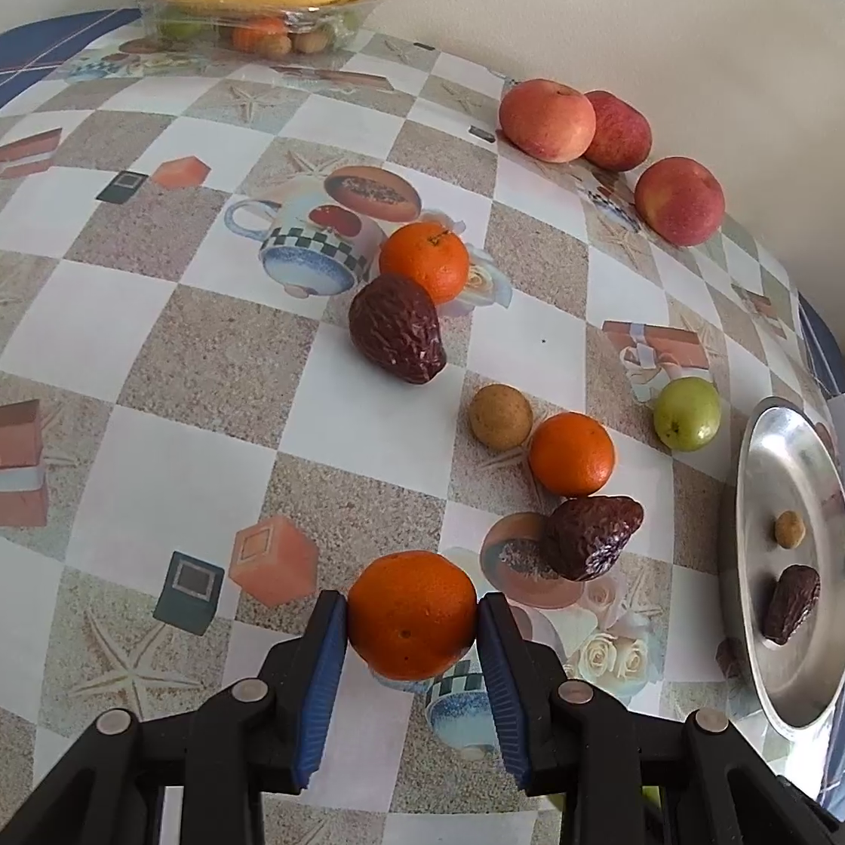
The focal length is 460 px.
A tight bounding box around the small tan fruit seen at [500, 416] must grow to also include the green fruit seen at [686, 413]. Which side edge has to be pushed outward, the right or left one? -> Right.
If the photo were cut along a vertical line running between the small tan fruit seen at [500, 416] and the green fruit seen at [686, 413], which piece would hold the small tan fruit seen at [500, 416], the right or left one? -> Left.
